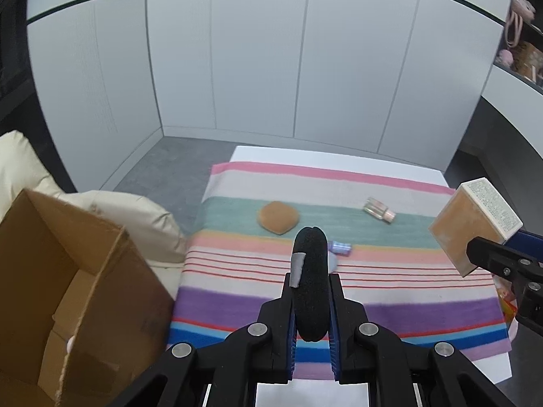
Estimate depth: the black round puff. A rough figure will do. Tell me briefly. 3 inches.
How wide should I open the fingers to get around the tan sponge? A rough figure will do. Answer in a sentence. It's about 3 inches across.
At what distance from the camera does the small purple tube appear? A rough figure will do. Tell me briefly. 15 inches.
Length of the straight line joining the cream padded jacket located at (125, 212) and the tan sponge located at (277, 217)? A rough figure will do. Tell me briefly. Looks like 10 inches.
Estimate the camera's range to the small pink bottle. A rough figure will do. Tell me briefly. Roughly 18 inches.
Tell me how far into the scene the striped cloth sits, measured from the camera. A rough figure will do. Answer in a sentence. I'd estimate 14 inches.
Please give distance of the black round puff located at (311, 281) from the small pink bottle located at (378, 210). A rough figure will do. Tell me briefly. Estimated: 15 inches.
